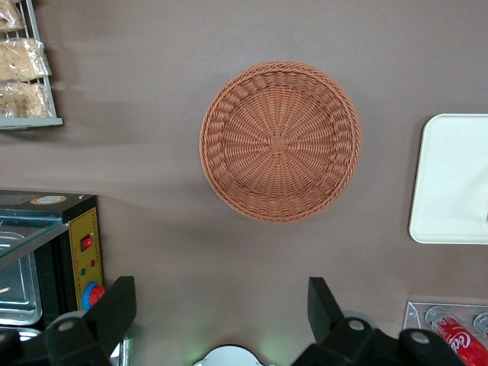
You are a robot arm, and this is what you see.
* **the round reddish-brown wicker basket seen at (280, 135) width estimate:** 11.3 inches.
* **depth reading for the round reddish-brown wicker basket seen at (280, 135):** 22.5 inches.
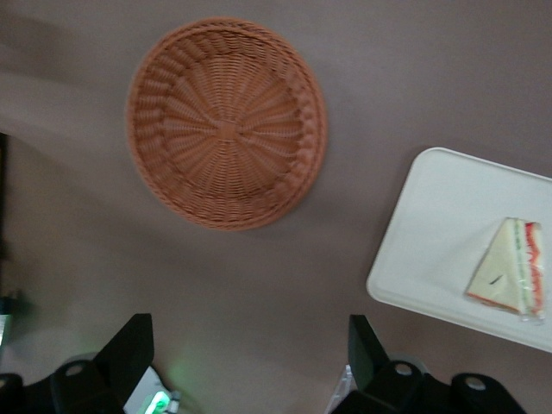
* **depth reading for the round reddish-brown wicker basket seen at (227, 112):** 19.6 inches.
